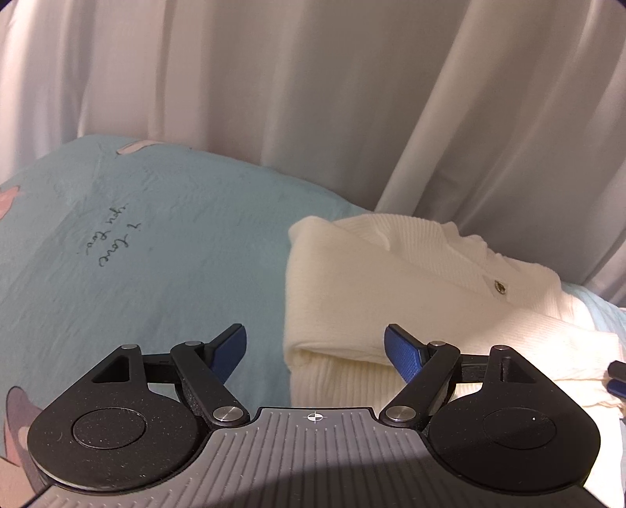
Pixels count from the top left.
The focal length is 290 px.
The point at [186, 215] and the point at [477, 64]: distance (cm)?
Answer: 35.8 cm.
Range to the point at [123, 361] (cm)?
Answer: 8.0 cm.
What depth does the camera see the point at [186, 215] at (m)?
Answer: 0.263 m.
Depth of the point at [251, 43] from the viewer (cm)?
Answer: 29.2 cm.
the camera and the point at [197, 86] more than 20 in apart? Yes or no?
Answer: No.
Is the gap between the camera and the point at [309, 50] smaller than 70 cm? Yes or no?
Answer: Yes.
